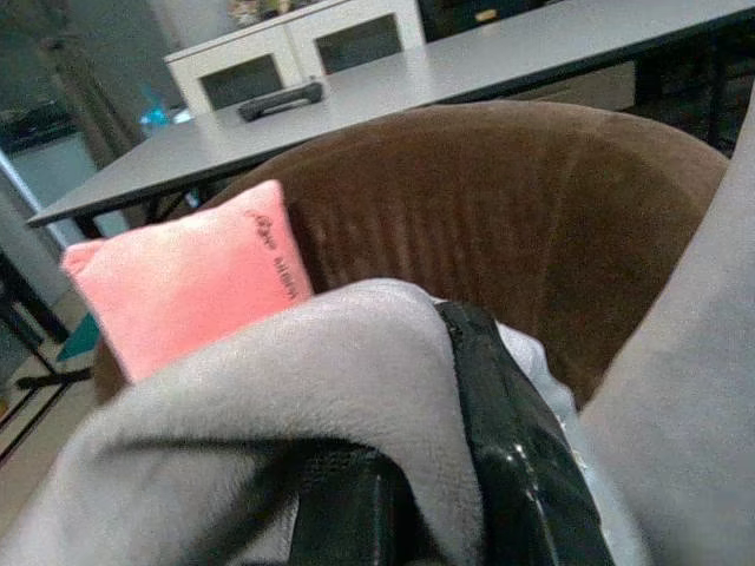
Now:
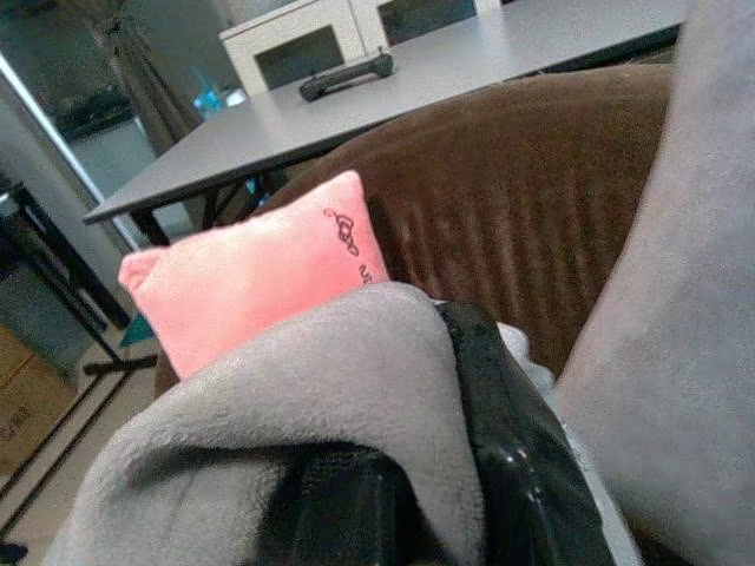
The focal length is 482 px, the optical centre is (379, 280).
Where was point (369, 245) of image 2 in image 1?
[286, 242]
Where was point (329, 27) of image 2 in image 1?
[270, 56]
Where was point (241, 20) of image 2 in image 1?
[187, 45]
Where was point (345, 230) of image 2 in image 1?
[263, 228]
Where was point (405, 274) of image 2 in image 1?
[319, 268]
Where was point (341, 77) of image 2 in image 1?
[276, 101]
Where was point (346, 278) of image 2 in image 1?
[262, 268]
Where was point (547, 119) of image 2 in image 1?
[434, 141]
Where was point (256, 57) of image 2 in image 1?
[201, 79]
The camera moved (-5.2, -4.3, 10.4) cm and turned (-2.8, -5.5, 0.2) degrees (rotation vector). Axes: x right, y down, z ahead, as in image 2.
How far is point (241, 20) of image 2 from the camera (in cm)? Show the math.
In image 1: (187, 45)
Lens distortion: small
Corrected for the turn = (187, 45) rotated by (2.8, 5.5, -0.2) degrees = (234, 24)
Shift in x = 234 - 241 = -7 px, too small to triangulate
Depth ≈ 156.9 cm
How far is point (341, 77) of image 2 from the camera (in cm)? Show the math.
In image 1: (276, 101)
Lens distortion: small
Corrected for the turn = (276, 101) rotated by (2.8, 5.5, -0.2) degrees = (321, 77)
Shift in x = 321 - 341 = -20 px
Pixels from centre = 321 - 379 = -58 px
Depth = (focal length × move right - pixels from centre × move ahead) / shift = (482 × (-5.2) - (-58) × 10.4) / (-20) = (-2506.4 - (-603.2)) / (-20) = -1903.2 / (-20) = 95.2 cm
